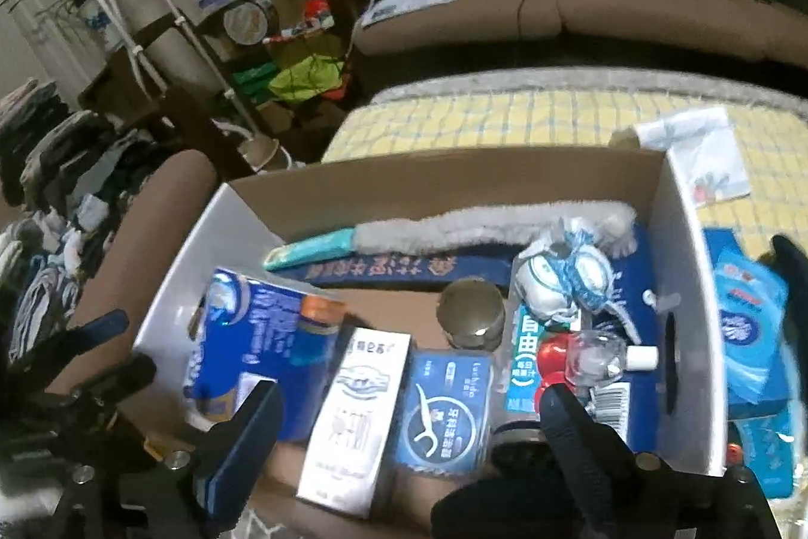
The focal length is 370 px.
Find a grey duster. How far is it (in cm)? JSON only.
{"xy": [492, 232], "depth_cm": 27.0}
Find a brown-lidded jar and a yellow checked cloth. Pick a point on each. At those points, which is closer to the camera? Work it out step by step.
Brown-lidded jar: at (471, 313), depth ≈ 25.0 cm
Yellow checked cloth: at (510, 124), depth ≈ 41.0 cm
Compare the depths: 25.0 < 41.0
Closer: brown-lidded jar
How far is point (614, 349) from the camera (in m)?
0.19
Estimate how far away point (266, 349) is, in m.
0.20
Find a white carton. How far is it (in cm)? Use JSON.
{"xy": [354, 412], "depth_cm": 23.4}
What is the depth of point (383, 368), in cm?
24.6
